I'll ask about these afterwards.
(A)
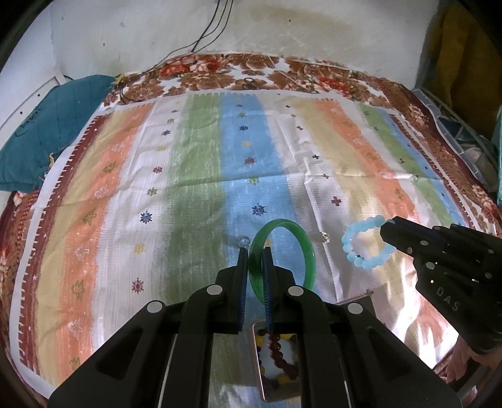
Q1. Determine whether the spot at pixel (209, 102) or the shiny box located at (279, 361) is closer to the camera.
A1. The shiny box located at (279, 361).

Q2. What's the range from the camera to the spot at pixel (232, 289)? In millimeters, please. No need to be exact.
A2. Around 81 mm.

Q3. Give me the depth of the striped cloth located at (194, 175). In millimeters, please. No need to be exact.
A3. Around 340 mm.

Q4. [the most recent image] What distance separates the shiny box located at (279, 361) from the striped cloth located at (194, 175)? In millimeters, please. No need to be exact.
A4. Around 325 mm.

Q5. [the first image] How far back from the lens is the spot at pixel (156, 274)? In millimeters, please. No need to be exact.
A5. Around 228 mm.

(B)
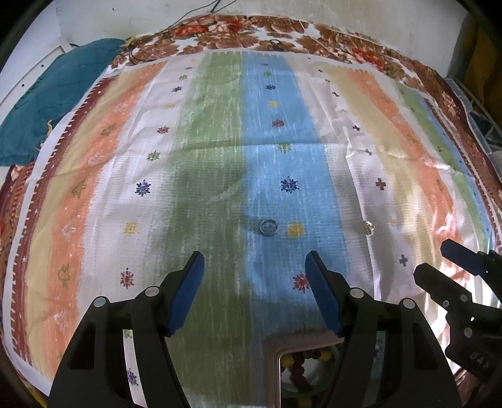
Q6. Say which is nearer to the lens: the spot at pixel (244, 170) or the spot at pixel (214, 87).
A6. The spot at pixel (244, 170).

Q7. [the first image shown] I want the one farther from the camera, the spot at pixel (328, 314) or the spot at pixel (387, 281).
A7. The spot at pixel (387, 281).

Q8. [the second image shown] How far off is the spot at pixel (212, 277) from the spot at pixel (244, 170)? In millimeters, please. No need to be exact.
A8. Around 134 mm.

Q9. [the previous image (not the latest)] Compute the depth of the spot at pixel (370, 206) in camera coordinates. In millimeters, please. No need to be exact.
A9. Around 324 mm.

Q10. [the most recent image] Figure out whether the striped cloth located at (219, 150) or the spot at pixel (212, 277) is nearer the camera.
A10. The spot at pixel (212, 277).

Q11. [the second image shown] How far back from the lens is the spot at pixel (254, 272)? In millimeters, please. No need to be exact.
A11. Around 185 mm.

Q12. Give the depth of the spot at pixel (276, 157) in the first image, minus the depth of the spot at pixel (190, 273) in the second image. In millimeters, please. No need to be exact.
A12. 283 mm.

